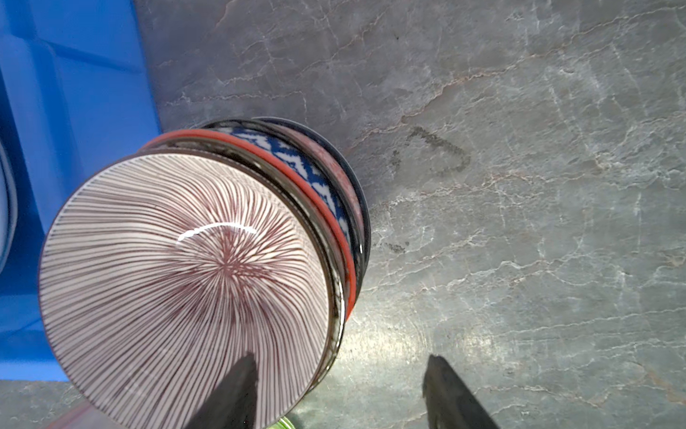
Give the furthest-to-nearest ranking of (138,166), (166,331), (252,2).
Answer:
(252,2) > (166,331) > (138,166)

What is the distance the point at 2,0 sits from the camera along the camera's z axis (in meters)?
0.14

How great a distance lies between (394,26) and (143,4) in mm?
190

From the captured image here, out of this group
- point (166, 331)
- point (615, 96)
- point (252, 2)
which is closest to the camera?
point (166, 331)

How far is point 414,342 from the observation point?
236 mm

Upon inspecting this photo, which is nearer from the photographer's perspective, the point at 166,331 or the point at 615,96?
the point at 166,331

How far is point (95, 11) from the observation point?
0.19 metres

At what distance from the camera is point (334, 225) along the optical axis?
12.2 cm

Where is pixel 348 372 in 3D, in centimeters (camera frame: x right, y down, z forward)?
(0.4, 11.3, 25.3)

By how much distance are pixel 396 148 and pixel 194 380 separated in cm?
16.3

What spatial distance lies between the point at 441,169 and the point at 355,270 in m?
0.10

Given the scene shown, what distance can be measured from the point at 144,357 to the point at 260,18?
0.658 feet

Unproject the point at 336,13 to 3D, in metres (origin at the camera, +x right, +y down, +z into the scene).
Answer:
(-0.004, -0.123, 0.201)

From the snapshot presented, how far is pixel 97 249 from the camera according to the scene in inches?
5.14

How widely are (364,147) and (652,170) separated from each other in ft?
0.55

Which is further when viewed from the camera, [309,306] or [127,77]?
[127,77]

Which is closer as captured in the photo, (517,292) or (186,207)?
(186,207)

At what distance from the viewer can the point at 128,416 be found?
0.447 feet

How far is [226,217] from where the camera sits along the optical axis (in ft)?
0.43

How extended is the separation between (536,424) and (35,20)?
1.232 feet

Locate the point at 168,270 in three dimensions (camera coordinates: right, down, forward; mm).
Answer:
(-80, 24, 146)

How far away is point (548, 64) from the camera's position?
7.13 inches

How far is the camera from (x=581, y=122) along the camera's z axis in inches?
7.24
